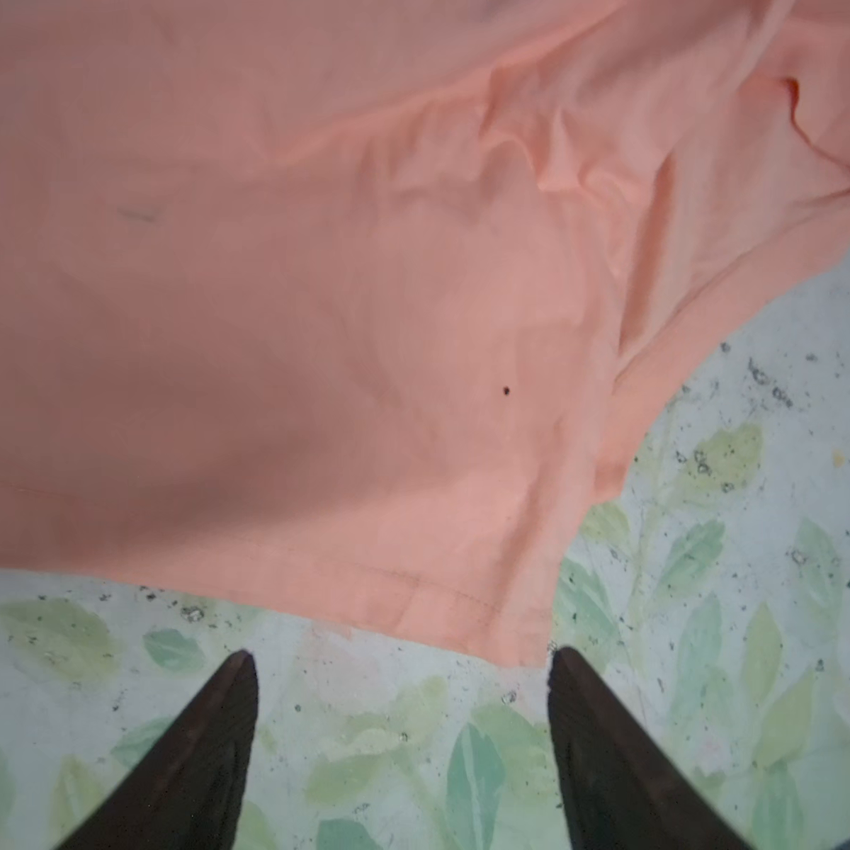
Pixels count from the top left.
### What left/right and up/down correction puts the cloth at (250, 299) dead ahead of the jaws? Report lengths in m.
Left by 0.058 m, then up by 0.040 m.

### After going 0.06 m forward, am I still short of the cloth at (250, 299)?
Yes.

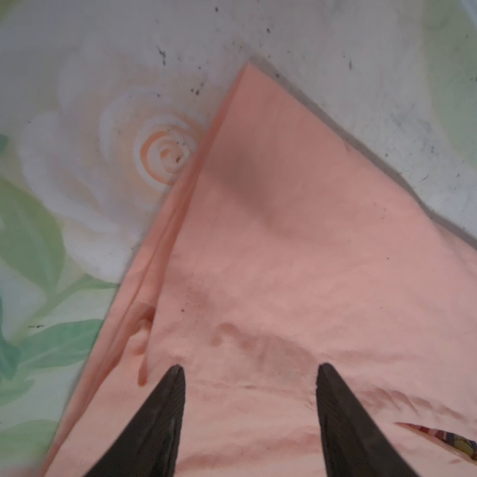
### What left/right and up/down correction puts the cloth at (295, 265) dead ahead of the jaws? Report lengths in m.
Right by 0.026 m, then up by 0.003 m.

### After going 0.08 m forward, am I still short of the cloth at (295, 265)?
No.

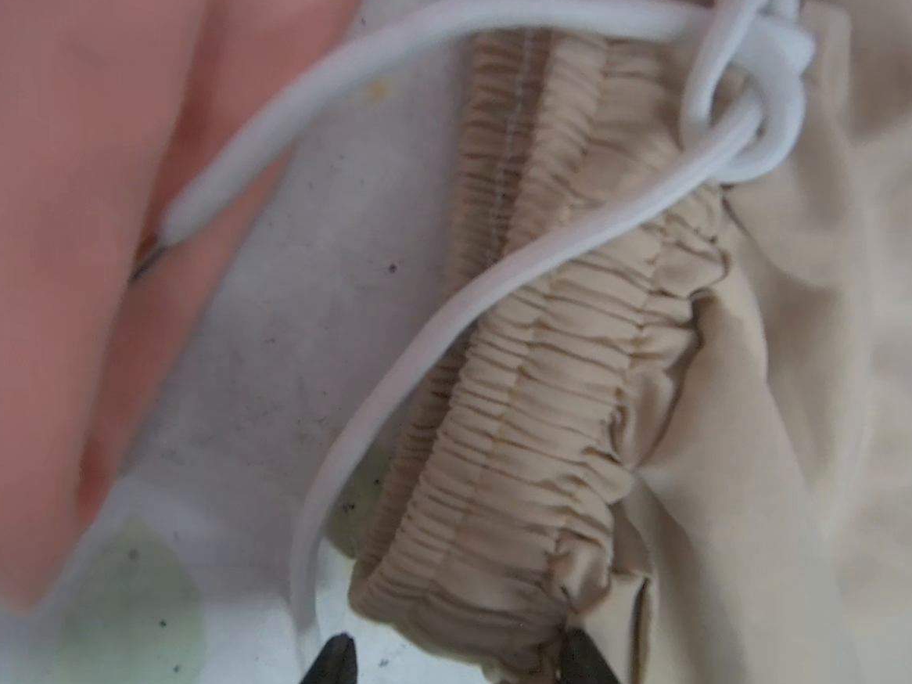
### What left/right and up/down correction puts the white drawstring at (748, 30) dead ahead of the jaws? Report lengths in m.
Right by 0.045 m, then up by 0.095 m.

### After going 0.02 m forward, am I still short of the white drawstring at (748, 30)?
Yes.

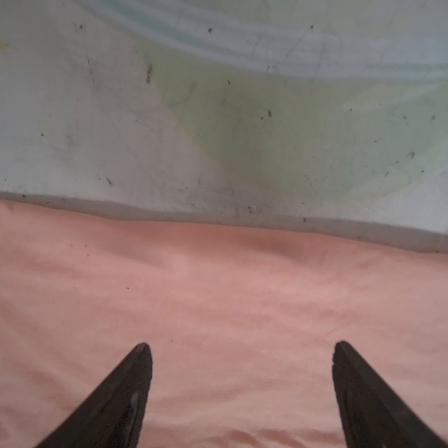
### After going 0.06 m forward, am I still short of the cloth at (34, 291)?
No.

